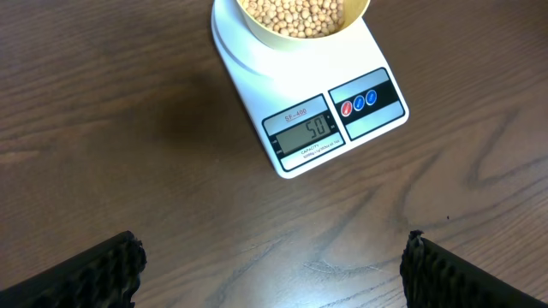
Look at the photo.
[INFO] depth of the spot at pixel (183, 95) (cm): 28.5
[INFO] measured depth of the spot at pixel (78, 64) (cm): 28.2
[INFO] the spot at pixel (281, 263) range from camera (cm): 26.4
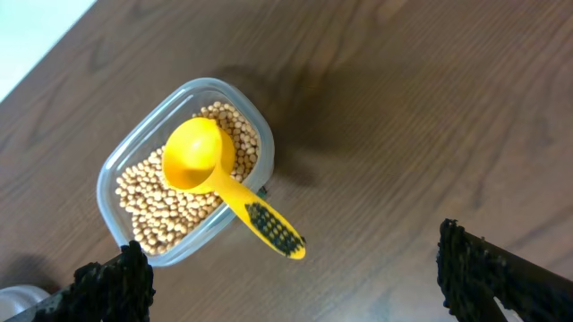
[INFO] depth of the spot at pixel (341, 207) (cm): 26.9
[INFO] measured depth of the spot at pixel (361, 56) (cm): 29.4
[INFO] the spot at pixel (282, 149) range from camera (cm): 29.8
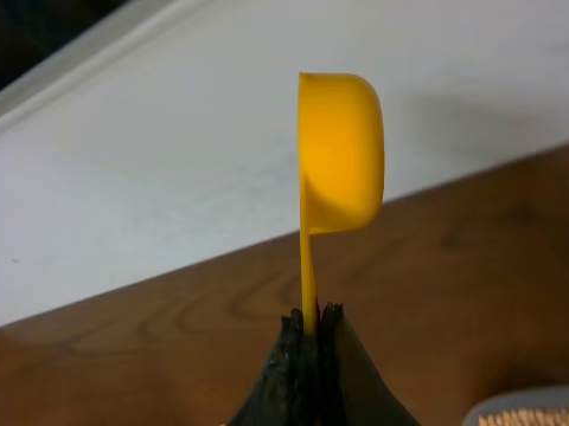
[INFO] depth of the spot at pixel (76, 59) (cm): 40.6
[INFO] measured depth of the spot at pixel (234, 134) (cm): 46.9
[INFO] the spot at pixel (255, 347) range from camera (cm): 54.7
